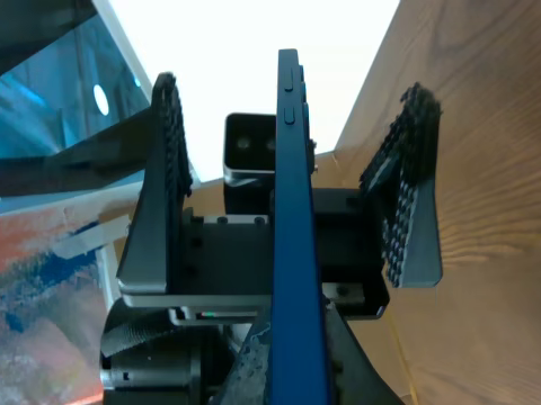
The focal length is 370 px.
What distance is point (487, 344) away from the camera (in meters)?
0.469

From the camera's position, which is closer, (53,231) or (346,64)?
(346,64)

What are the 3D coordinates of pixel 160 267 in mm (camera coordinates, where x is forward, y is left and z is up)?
(136, 40, -24)

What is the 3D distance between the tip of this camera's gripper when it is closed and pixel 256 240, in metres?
0.086

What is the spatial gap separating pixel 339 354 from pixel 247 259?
102mm

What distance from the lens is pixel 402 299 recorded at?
721mm

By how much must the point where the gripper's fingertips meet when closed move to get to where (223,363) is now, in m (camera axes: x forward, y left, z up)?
(0.140, 0.034, -0.069)

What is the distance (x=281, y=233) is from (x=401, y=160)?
3.04 inches

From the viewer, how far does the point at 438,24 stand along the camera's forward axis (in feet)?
1.342

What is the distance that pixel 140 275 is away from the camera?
136 mm

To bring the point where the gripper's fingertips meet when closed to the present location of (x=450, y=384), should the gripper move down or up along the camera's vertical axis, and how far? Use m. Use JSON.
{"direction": "down", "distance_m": 0.274}

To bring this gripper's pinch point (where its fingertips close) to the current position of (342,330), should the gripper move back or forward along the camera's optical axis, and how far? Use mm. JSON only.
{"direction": "back", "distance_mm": 17}

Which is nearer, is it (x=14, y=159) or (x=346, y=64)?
(x=346, y=64)

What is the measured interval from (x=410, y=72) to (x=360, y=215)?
38.8 centimetres

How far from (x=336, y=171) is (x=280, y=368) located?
0.896 m

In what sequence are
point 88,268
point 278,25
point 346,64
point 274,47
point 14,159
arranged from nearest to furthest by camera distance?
point 278,25 < point 274,47 < point 346,64 < point 14,159 < point 88,268

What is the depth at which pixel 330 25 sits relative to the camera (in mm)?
489

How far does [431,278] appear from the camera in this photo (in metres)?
0.139

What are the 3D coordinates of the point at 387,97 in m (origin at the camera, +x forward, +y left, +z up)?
(0.578, -0.188, 0.169)

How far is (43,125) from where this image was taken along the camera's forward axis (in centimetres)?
62.9

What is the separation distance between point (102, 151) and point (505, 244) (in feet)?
2.328

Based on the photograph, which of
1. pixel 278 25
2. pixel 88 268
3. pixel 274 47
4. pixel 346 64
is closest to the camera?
pixel 278 25

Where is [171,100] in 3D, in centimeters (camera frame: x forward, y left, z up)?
(13.0, 3.5, 3.6)

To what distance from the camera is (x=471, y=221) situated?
44.0 cm

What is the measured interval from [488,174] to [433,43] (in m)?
0.171

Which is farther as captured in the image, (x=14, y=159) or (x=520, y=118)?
(x=14, y=159)

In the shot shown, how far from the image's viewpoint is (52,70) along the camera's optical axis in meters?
0.516
